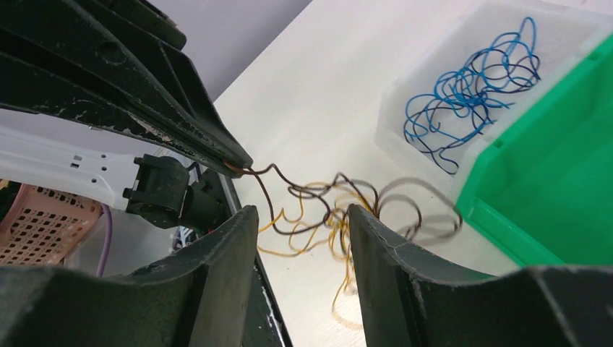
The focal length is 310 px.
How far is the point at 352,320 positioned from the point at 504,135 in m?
0.228

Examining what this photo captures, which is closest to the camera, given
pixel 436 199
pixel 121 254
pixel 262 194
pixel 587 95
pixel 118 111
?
pixel 118 111

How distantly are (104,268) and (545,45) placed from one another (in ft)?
2.694

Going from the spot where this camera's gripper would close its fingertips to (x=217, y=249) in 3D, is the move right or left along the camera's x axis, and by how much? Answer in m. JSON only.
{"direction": "left", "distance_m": 0.024}

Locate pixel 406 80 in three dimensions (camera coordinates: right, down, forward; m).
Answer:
(0.104, -0.096, 0.317)

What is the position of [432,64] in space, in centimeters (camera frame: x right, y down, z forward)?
(13.1, -11.3, 31.9)

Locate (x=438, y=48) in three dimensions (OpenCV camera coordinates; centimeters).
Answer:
(13.4, -12.7, 31.2)

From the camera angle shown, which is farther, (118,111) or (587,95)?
(587,95)

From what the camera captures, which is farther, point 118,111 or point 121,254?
point 121,254

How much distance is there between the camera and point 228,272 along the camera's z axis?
3.61 inches

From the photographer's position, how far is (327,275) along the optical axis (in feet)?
1.197

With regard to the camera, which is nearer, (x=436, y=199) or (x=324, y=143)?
(x=436, y=199)

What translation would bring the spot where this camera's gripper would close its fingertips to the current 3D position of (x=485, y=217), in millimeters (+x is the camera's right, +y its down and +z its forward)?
(151, 18, 108)

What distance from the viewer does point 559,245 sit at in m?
0.254

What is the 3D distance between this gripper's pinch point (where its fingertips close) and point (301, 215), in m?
0.275

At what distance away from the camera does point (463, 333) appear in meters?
0.048

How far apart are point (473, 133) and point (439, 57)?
8.6cm

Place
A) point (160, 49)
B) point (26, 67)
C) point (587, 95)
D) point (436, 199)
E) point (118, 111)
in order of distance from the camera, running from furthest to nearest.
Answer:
point (436, 199)
point (587, 95)
point (160, 49)
point (118, 111)
point (26, 67)

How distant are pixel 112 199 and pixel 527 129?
0.441 m

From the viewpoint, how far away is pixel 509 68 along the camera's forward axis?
331mm

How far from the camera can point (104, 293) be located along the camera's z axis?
0.042 m

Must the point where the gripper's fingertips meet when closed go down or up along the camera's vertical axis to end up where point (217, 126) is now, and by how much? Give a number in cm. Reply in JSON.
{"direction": "up", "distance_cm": 4.3}

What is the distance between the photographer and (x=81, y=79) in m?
0.124

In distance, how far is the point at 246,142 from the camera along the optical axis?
561mm

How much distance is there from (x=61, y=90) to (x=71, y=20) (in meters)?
0.028

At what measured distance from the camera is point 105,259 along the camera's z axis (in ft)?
2.189

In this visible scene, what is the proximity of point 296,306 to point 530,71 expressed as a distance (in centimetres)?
35.8
